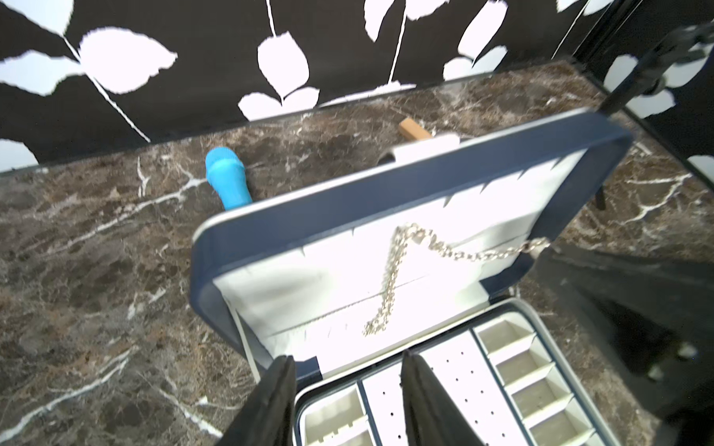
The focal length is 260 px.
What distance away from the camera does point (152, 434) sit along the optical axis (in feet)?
0.81

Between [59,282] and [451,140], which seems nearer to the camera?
[451,140]

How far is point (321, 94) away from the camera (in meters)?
0.46

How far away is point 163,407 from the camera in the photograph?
0.847 feet

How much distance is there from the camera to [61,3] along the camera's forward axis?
26.4cm

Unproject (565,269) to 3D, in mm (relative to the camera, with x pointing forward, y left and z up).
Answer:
(140, -106, -22)

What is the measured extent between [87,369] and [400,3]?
22.37 inches

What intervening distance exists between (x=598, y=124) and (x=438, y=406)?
16.1 cm

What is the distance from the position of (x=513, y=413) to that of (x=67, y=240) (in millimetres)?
519

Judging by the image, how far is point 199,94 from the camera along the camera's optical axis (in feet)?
1.28

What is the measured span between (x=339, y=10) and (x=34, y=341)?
0.52 metres

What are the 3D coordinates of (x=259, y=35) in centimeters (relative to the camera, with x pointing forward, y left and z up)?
(35.1, 13.3, 24.1)

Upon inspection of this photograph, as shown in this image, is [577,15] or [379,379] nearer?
[379,379]

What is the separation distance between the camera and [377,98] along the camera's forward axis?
474 mm

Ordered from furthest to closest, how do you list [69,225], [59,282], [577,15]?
1. [577,15]
2. [69,225]
3. [59,282]

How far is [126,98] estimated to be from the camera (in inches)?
14.19

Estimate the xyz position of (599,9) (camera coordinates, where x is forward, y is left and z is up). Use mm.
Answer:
(518, -471, 389)

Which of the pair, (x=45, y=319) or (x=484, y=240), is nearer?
(x=484, y=240)

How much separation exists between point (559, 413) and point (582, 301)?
0.492ft

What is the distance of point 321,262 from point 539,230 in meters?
0.18

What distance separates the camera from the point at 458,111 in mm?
468

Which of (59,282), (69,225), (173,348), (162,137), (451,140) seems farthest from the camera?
(162,137)

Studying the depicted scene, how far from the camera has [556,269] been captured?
0.471 feet
